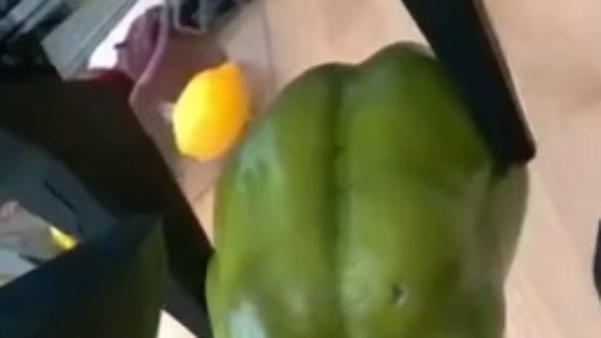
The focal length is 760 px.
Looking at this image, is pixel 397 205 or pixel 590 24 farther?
pixel 590 24

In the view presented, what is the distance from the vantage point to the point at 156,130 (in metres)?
0.57

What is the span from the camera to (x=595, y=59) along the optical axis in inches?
14.07

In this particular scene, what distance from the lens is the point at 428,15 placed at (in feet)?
0.42

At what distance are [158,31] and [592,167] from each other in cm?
34.4

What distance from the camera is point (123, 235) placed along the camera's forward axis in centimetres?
9.7

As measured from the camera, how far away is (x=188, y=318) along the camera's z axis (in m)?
0.16

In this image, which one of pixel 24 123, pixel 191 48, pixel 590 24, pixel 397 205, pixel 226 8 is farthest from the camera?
pixel 226 8

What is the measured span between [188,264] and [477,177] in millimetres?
68

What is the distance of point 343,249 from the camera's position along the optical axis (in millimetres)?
114

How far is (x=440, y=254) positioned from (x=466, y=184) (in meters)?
0.02

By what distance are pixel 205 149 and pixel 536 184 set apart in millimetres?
261

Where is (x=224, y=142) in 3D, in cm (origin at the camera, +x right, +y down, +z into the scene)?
(-5.4, -2.0, 54.3)

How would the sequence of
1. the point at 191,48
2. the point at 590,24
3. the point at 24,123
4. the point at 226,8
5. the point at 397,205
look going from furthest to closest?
1. the point at 226,8
2. the point at 191,48
3. the point at 590,24
4. the point at 24,123
5. the point at 397,205

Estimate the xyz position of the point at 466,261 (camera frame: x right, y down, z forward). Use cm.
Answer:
(2.5, 1.4, 11.4)

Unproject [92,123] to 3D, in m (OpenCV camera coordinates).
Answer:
(-0.049, -0.011, 0.180)

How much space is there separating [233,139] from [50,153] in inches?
15.30

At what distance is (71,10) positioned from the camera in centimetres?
16.2

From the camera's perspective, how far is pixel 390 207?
11.5 cm

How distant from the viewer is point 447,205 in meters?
0.12

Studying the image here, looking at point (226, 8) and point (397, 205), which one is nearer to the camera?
point (397, 205)
